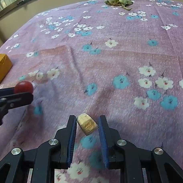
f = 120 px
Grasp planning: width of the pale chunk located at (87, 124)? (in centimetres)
1.4 cm

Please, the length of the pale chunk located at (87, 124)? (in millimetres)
21 mm

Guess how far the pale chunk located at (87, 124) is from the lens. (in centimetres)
11.4 cm

